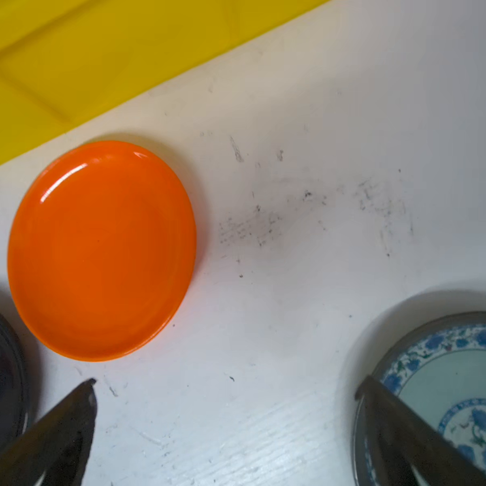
If someone blew on the round glossy orange plate at pixel [103, 241] from the side facing the middle of the photo, which way would it drift in the image, left or right?
left
Would turning the camera to the right make the round glossy orange plate at pixel [103, 241] drift toward the edge of the frame?
yes
